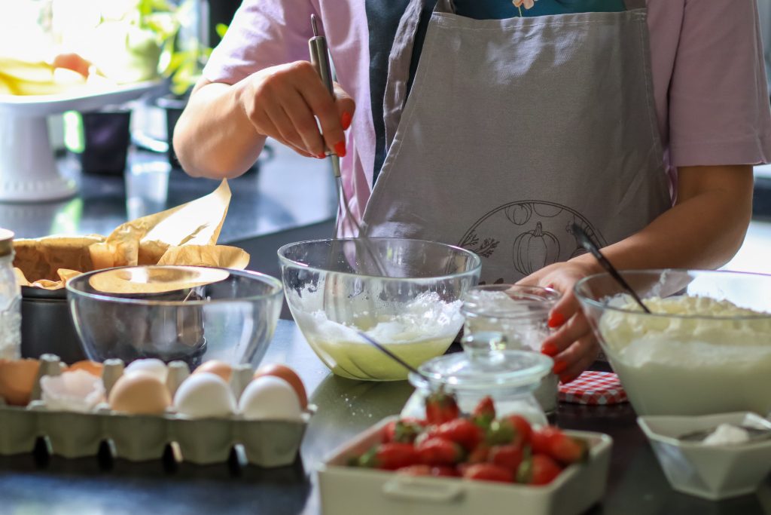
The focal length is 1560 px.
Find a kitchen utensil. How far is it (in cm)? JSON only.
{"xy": [326, 77], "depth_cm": 172.2}
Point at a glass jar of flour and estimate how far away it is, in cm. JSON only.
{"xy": [515, 323], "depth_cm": 147.2}
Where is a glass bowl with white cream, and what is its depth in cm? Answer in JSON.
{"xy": [377, 301], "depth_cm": 160.4}
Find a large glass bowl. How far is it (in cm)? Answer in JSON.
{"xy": [177, 316], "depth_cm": 147.3}
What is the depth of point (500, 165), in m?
1.88
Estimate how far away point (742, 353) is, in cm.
138.5
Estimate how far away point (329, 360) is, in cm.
160.4
